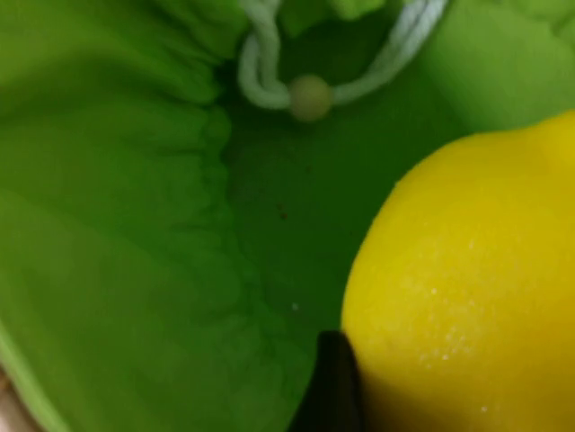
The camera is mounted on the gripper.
<question>In this image, is the spot at x=342, y=409 over 4 cm away from the camera?</question>
<answer>Yes.</answer>
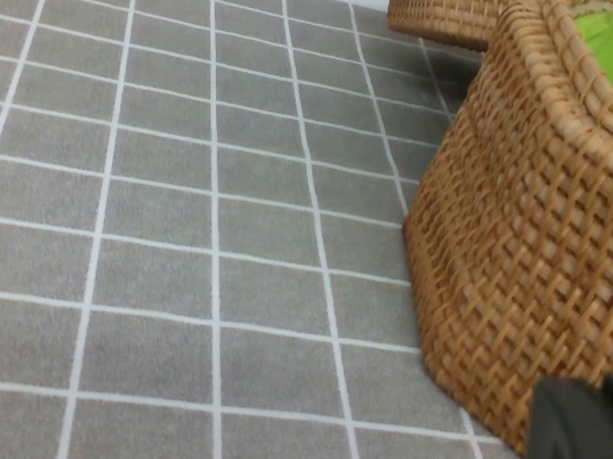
<question>In this image, is the spot at x=288, y=318 over 79 cm away from the camera?</question>
<answer>No.</answer>
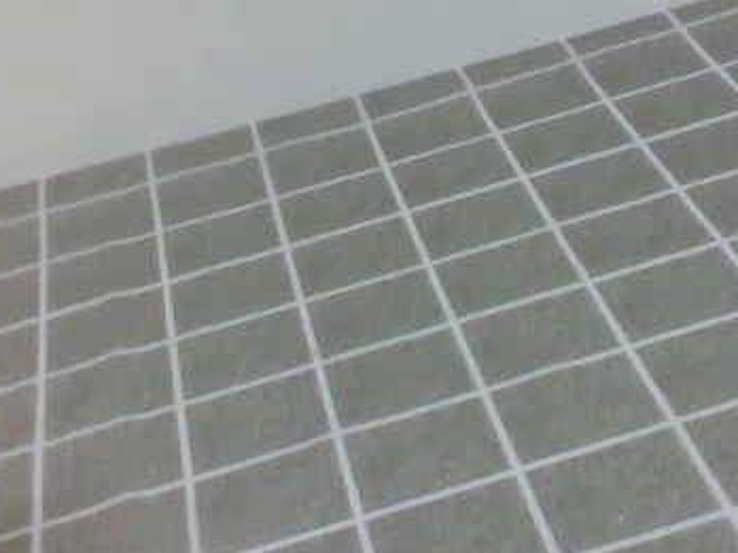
<question>In this image, is the spot at x=225, y=195 over 23 cm away from the camera?</question>
<answer>Yes.</answer>
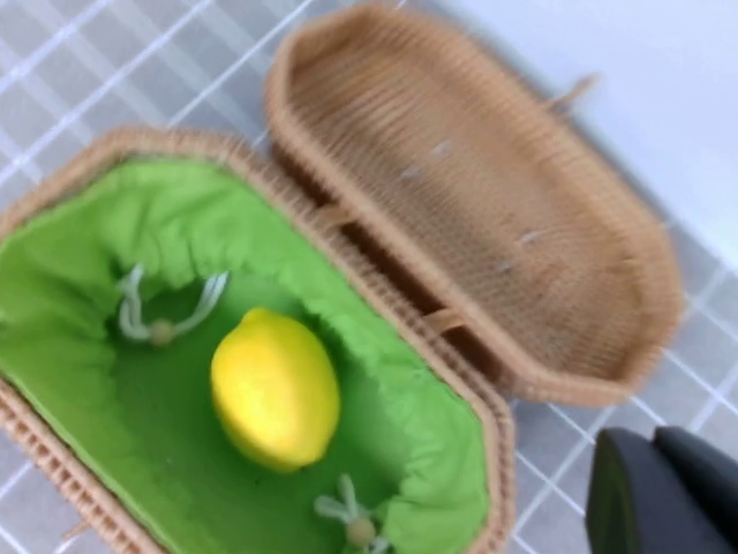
<question>In this image, is the spot at x=253, y=425 over 10 cm away from the camera?</question>
<answer>Yes.</answer>
